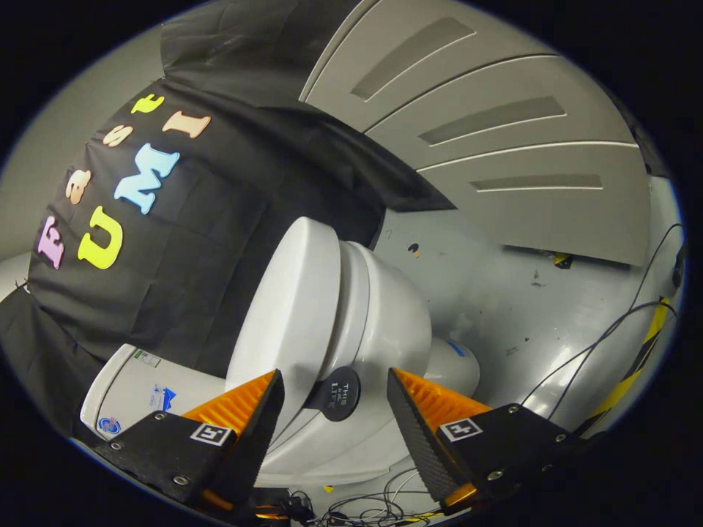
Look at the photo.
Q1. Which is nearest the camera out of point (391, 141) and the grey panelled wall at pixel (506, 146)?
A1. the grey panelled wall at pixel (506, 146)

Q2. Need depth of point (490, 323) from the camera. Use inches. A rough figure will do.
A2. ~20 inches

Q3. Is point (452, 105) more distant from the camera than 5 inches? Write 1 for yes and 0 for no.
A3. 1

